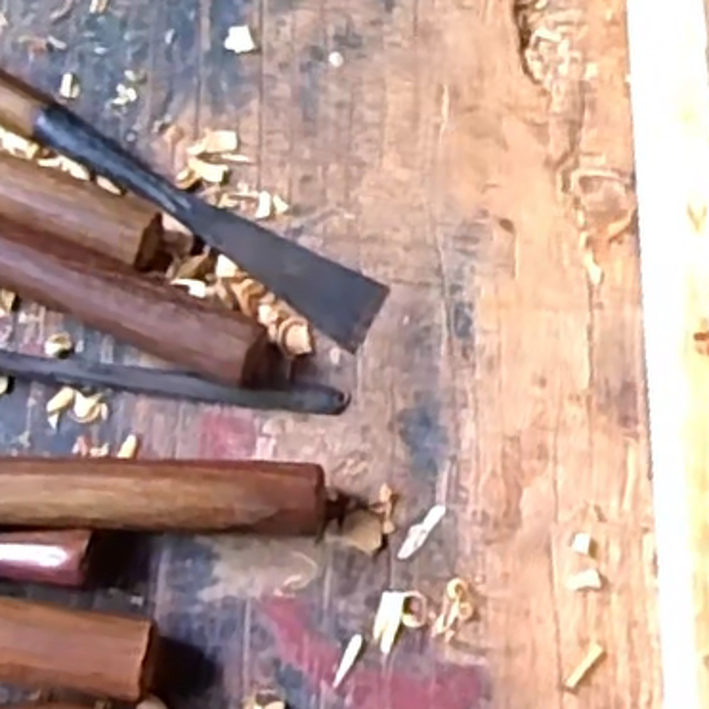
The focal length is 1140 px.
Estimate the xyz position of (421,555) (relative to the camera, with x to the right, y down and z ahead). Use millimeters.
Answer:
(16, 49, 290)

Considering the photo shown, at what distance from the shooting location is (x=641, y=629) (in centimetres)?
28.8

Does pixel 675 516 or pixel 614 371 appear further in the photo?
pixel 614 371

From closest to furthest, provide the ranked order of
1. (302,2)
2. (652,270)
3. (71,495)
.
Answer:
(71,495)
(652,270)
(302,2)

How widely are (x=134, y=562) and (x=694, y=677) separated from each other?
133 millimetres

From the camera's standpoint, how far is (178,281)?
299 mm

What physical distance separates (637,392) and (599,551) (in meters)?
0.043

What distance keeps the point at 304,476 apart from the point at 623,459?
8.4cm

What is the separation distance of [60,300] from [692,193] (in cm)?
16.6

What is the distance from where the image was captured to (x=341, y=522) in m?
0.291

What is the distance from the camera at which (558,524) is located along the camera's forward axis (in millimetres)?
294

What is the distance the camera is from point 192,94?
1.078 feet

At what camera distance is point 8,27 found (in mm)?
335

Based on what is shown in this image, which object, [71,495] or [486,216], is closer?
[71,495]

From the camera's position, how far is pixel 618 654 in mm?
285

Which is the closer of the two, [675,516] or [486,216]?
[675,516]

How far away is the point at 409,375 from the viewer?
305 millimetres

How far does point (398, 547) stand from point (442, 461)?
2.5 cm

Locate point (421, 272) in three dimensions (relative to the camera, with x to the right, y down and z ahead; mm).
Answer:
(18, -23, 314)

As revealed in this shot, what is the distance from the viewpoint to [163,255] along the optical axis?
0.307 meters

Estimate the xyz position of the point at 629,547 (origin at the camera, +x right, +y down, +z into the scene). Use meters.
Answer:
(0.068, 0.047, 0.294)

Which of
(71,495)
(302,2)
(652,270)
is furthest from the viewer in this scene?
(302,2)

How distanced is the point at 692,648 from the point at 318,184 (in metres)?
0.152
